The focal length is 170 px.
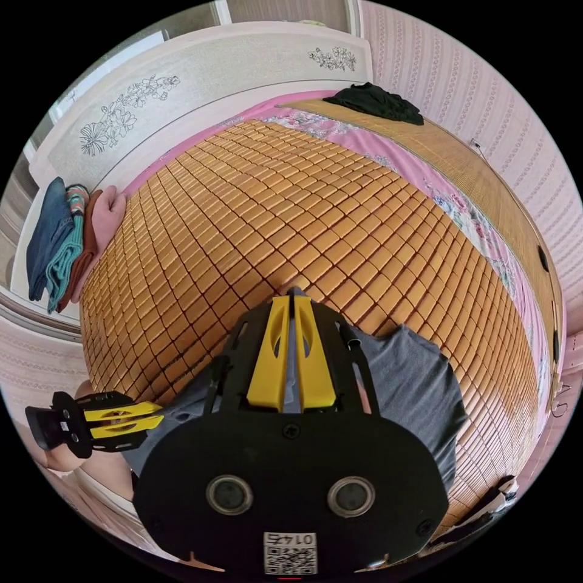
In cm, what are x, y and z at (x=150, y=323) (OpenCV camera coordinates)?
(-21.4, 3.9, 21.1)

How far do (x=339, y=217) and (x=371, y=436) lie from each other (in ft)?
0.861

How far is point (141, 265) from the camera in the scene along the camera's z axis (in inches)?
9.80

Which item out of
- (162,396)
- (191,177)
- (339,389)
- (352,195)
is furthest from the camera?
(191,177)

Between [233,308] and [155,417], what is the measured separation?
7.59 inches

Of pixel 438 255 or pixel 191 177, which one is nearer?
pixel 438 255

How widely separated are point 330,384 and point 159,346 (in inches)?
9.80

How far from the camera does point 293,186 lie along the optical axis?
26.5 cm

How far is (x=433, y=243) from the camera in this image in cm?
21.5

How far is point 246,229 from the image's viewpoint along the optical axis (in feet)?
0.792

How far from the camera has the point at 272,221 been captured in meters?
0.241

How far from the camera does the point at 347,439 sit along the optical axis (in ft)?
0.132

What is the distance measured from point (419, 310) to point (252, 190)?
1.080ft

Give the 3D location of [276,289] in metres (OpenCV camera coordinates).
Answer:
(-0.016, -0.011, 0.210)

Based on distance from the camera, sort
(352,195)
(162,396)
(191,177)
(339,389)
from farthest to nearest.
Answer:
(191,177) > (352,195) > (162,396) > (339,389)

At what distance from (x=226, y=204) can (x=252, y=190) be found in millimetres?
54

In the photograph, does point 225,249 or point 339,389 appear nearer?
point 339,389

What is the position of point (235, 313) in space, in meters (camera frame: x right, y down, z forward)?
(-0.066, 0.019, 0.205)

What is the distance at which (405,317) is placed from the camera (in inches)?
7.38

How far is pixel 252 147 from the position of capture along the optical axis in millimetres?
328

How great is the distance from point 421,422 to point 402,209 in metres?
0.331

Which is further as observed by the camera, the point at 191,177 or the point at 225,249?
the point at 191,177

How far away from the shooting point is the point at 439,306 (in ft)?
0.612
